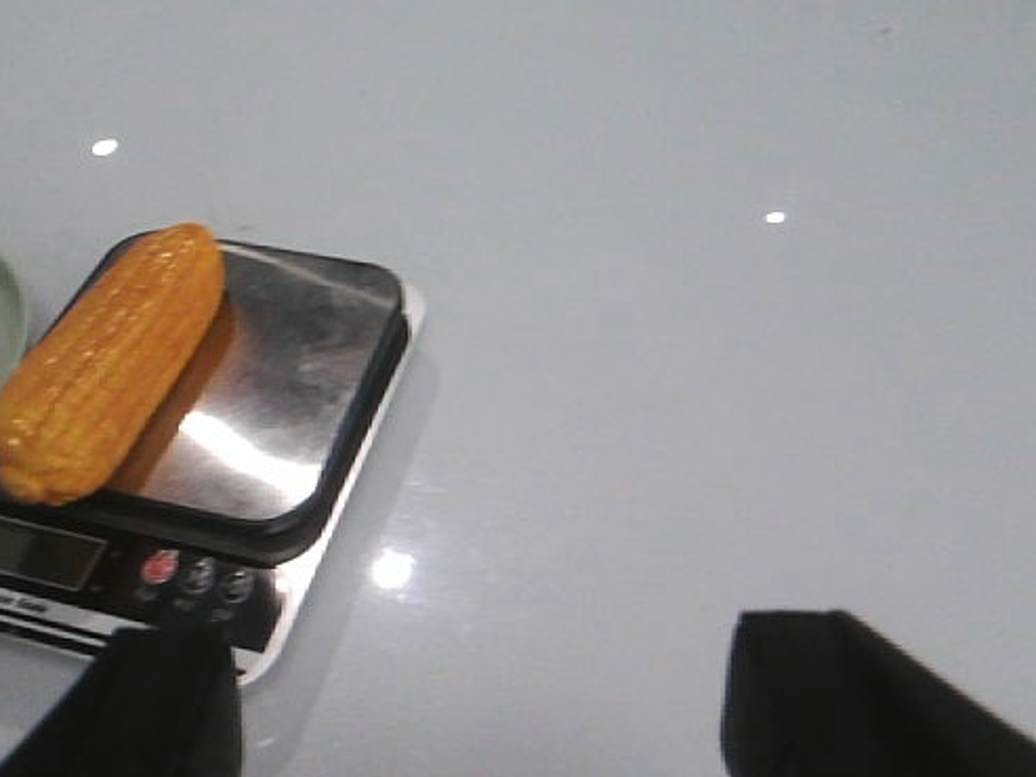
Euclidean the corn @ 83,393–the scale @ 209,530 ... 2.5 inches
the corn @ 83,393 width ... 1.7 inches
